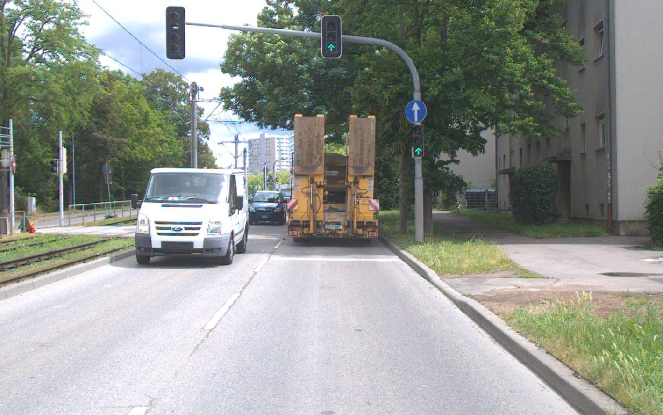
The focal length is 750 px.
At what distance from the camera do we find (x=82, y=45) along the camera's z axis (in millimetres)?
48222

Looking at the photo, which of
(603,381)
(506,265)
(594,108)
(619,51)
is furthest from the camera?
(594,108)

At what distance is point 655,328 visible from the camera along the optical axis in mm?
6889

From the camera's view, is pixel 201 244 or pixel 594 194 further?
pixel 594 194

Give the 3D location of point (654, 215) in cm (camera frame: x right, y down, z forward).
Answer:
(848, 20, 1967)

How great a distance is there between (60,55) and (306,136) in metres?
36.2

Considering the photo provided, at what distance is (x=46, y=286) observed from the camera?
39.6 feet

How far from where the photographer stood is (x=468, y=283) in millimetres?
12192

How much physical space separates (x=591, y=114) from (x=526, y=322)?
18575 mm

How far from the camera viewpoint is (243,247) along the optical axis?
1888 centimetres

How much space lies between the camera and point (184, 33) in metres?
19.8

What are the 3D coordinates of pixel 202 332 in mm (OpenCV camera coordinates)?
(-1396, 1289, 8203)

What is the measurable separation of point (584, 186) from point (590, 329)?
20.5 meters

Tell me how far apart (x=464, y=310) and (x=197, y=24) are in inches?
510

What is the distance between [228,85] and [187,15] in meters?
10.4

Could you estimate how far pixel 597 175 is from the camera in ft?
80.1

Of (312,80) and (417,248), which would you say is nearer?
(417,248)

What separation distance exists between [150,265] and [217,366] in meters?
9.23

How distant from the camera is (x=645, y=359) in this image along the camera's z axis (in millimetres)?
5693

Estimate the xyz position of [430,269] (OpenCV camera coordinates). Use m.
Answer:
(1.80, 1.08, 13.76)

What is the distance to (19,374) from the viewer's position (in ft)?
21.2

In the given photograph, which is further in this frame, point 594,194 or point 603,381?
point 594,194

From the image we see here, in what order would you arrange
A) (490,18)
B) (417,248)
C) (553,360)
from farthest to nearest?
(490,18), (417,248), (553,360)
